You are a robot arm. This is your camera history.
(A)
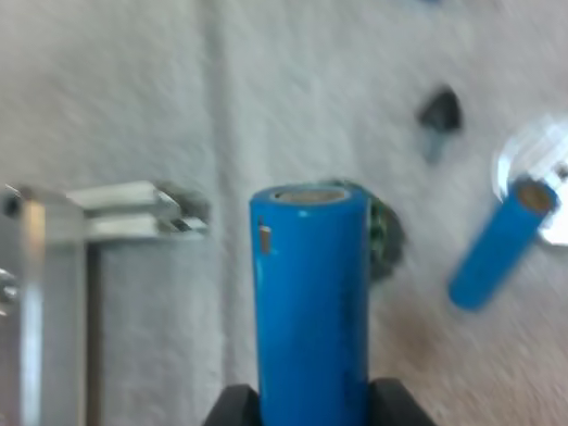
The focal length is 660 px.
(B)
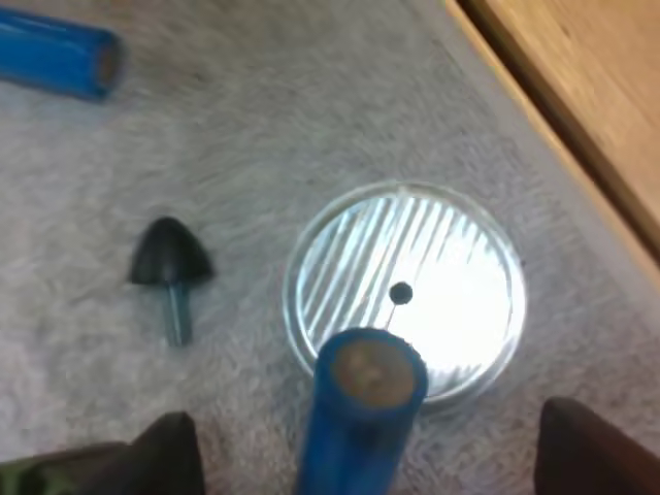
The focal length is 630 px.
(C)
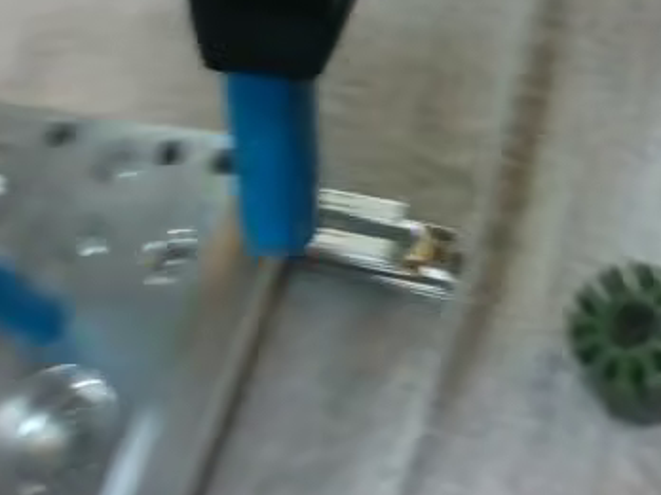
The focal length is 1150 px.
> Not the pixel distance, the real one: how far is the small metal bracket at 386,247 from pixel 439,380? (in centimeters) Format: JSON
{"value_cm": 4.9}
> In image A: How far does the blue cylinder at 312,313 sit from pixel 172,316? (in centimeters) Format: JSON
{"value_cm": 24.8}
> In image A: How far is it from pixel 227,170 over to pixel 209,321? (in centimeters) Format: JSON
{"value_cm": 7.3}
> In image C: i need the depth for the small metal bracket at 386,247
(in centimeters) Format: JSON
{"value_cm": 39.5}
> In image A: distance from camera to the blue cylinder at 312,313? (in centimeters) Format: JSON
{"value_cm": 8.2}
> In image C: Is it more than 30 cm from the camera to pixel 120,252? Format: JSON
{"value": true}
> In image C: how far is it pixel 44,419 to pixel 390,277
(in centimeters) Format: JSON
{"value_cm": 12.1}
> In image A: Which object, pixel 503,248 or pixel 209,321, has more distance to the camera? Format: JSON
{"value": "pixel 209,321"}
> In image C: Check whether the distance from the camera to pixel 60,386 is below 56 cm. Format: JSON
{"value": true}
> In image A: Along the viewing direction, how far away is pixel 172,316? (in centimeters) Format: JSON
{"value_cm": 32.0}
